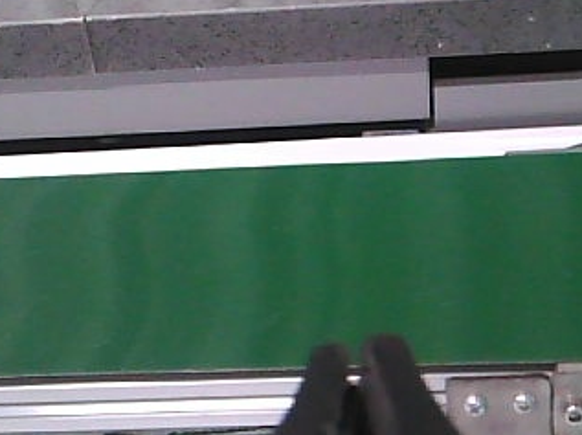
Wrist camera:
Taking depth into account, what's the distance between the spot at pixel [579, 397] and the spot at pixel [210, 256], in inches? Approximately 6.1 in.
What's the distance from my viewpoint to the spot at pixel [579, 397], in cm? Close to 28.4 cm.
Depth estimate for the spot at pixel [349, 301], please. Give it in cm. I'd estimate 33.0 cm.
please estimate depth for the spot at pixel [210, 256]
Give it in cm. Looks like 36.7 cm.
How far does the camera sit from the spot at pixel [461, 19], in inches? Somewhere near 21.9 in.
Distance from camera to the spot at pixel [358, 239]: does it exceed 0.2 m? yep
